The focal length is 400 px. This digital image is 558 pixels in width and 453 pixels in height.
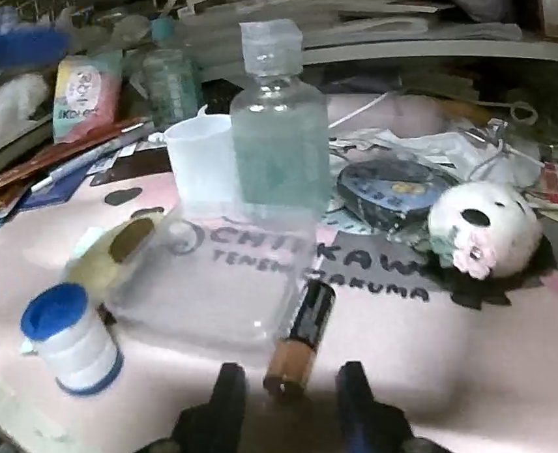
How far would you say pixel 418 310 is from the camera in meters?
0.151

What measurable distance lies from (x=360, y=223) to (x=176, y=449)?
0.516ft

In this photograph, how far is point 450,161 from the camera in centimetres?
25.5

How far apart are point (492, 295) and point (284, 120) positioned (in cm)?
11.9

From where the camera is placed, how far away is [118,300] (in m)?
0.152

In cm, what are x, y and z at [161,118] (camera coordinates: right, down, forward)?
(-11.1, -10.4, 36.0)

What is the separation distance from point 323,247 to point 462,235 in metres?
0.068

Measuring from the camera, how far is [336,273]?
17.6cm

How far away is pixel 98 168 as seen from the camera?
0.316 metres

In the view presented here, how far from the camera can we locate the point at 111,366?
0.135 m

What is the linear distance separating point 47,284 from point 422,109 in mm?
278

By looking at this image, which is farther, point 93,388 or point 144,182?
point 144,182

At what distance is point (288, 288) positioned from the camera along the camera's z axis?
16.9 centimetres

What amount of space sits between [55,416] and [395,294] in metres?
0.147

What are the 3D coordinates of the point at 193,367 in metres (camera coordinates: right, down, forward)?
(-0.032, 0.052, 0.140)

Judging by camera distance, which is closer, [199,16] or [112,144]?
[112,144]

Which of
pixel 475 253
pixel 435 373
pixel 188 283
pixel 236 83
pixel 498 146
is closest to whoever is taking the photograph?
pixel 435 373

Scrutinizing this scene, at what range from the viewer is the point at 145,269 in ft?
0.557

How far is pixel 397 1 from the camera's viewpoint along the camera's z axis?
11.47 inches

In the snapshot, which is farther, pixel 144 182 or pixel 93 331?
pixel 144 182

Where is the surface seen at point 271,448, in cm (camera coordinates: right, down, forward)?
(-0.3, 6.8, 11.0)

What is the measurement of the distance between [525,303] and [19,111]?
41.7cm

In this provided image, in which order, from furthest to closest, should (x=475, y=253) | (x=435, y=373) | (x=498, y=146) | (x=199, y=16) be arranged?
(x=199, y=16) → (x=498, y=146) → (x=475, y=253) → (x=435, y=373)
